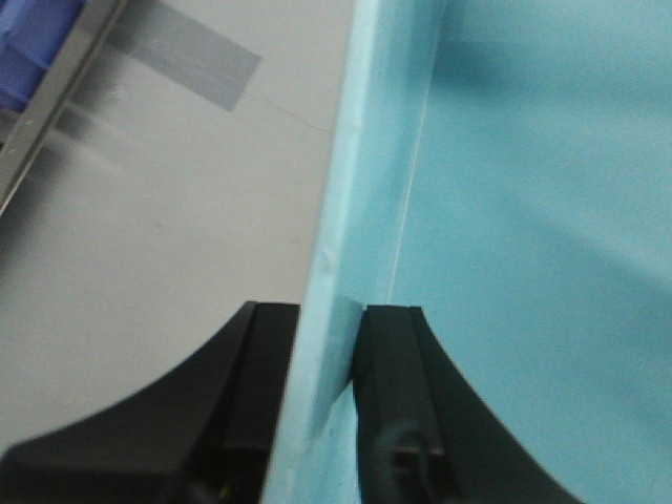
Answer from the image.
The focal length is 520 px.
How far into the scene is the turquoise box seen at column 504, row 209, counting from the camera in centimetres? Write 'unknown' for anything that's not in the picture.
Around 19.6 cm.
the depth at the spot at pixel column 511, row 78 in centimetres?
Around 19.2 cm.
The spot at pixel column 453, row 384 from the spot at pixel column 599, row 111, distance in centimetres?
Around 14.6 cm.
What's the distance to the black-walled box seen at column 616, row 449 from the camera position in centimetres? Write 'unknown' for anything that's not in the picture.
unknown
